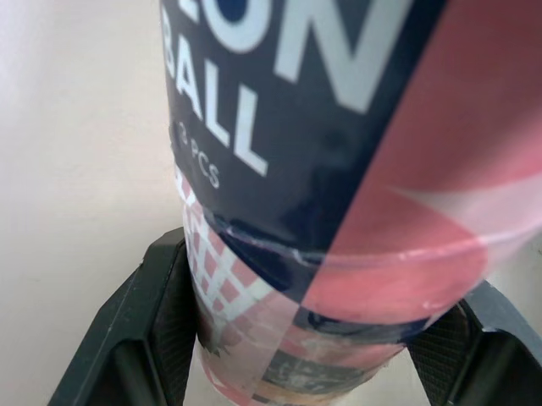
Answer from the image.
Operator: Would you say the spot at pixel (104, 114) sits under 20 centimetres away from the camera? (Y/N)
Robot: Y
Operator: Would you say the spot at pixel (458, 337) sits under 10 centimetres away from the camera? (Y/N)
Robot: Y
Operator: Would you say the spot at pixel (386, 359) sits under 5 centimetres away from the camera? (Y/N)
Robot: N
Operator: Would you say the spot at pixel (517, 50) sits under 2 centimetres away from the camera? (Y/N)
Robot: N
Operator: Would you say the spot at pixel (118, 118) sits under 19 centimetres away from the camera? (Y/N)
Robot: Y
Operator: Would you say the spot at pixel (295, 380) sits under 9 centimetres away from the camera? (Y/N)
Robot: Y
